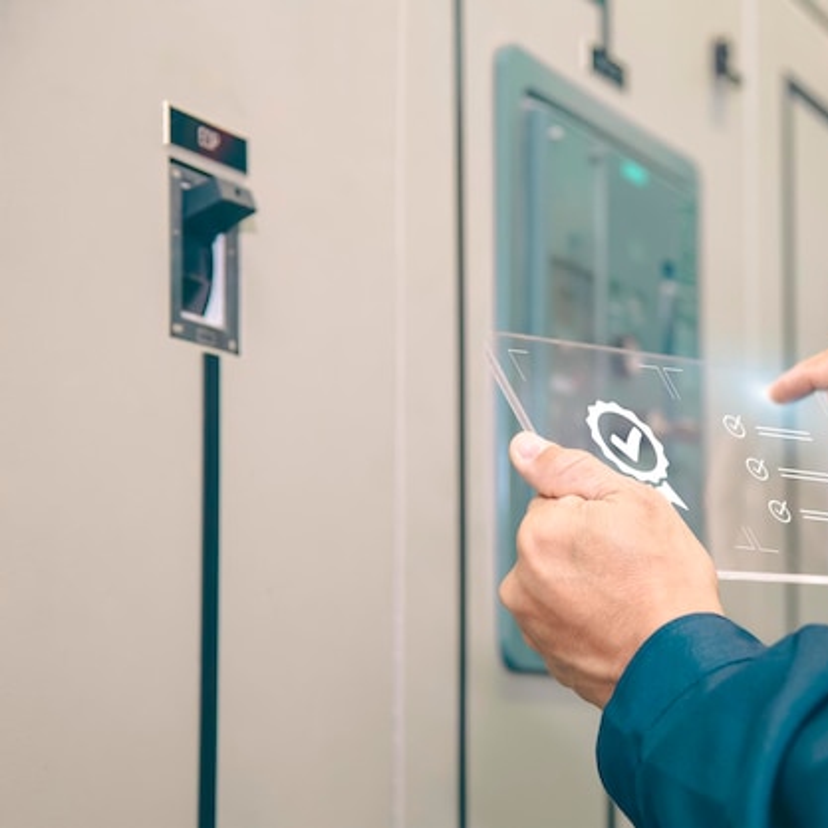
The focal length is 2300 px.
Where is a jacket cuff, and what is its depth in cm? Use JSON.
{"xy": [662, 691], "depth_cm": 117.1}
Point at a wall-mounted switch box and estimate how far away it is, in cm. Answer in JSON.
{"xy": [205, 233], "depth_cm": 132.3}
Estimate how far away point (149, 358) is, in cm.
128.7
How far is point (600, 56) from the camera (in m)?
1.672
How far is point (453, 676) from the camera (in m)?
1.486
